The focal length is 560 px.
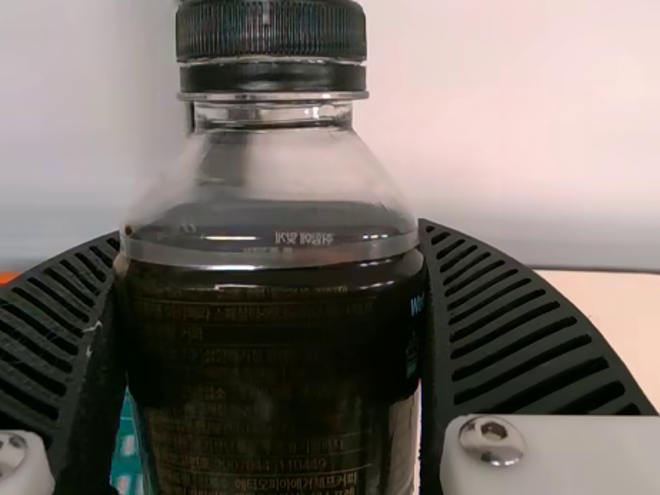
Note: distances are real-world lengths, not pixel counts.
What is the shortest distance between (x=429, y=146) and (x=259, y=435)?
1.416ft

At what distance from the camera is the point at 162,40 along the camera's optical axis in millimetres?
406

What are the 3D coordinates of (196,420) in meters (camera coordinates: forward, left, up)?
(0.097, 0.023, -0.030)

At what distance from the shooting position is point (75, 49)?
1.338 feet

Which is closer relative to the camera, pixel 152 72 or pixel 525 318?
pixel 525 318

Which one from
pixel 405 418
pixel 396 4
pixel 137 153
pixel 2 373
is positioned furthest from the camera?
pixel 137 153

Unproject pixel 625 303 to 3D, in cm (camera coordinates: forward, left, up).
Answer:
(53.3, -28.0, -5.3)

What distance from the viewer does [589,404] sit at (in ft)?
0.27

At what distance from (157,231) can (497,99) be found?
421 millimetres

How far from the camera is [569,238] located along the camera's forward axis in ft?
1.96

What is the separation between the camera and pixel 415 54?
1.407 feet

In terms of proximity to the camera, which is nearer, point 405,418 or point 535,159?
point 405,418

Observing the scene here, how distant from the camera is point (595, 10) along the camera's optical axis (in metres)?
0.41

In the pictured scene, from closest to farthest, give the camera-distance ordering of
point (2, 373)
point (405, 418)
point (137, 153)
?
point (2, 373) < point (405, 418) < point (137, 153)

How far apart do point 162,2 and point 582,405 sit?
392mm

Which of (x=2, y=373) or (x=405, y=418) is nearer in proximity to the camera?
(x=2, y=373)

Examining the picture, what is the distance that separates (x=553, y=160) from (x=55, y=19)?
0.43 m

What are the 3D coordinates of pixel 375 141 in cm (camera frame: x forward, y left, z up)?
(49.4, -4.0, 9.4)

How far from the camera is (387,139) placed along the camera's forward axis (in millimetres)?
490

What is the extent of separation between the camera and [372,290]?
9.5 cm

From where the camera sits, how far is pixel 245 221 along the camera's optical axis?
0.09m

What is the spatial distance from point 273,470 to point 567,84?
1.457ft

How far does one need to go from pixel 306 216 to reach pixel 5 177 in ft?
1.66
